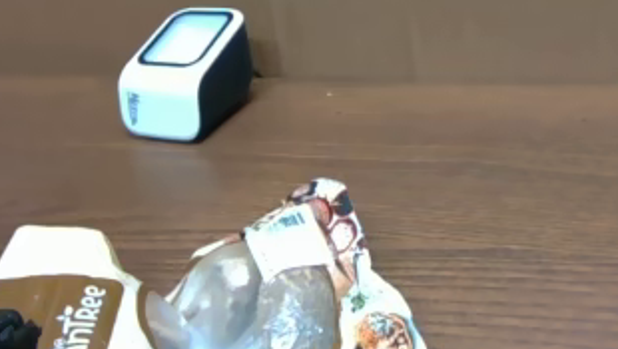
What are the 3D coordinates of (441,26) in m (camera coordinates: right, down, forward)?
(0.128, -0.142, 0.603)

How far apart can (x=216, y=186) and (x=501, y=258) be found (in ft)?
0.763

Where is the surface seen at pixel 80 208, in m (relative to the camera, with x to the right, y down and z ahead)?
(-0.174, 0.025, 0.522)

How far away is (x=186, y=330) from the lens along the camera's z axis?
363 millimetres

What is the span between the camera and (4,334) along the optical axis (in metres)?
0.094

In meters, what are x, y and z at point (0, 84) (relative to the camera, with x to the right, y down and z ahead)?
(-0.370, -0.110, 0.813)

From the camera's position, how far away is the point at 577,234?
0.397m

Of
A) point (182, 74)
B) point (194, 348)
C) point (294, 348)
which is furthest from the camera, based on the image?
point (182, 74)

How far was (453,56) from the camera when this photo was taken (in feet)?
2.018

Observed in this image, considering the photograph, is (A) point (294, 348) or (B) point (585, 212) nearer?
(A) point (294, 348)

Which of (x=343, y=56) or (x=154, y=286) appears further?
(x=343, y=56)

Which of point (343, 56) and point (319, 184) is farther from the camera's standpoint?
point (343, 56)

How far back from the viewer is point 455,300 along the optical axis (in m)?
0.368

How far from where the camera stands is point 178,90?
570 millimetres

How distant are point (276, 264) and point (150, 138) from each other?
31.1 centimetres

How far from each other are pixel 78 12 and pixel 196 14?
0.221 m

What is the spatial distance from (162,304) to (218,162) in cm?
20.2

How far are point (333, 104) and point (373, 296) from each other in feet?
1.039

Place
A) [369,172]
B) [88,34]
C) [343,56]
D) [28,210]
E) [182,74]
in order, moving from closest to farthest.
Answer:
[369,172] → [28,210] → [182,74] → [343,56] → [88,34]

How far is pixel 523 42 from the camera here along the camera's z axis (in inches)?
22.87

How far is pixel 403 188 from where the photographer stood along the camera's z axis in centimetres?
47.4

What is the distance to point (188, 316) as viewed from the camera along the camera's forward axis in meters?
0.372

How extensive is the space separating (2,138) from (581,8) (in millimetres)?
567
